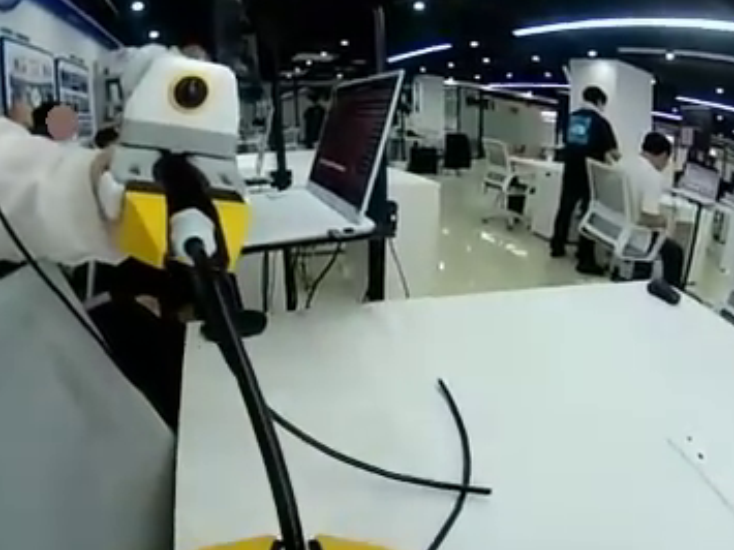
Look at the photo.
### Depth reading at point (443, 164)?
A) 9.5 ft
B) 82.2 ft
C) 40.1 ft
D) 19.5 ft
D

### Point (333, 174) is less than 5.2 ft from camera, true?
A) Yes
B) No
A

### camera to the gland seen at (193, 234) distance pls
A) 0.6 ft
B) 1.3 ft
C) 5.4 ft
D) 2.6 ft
A

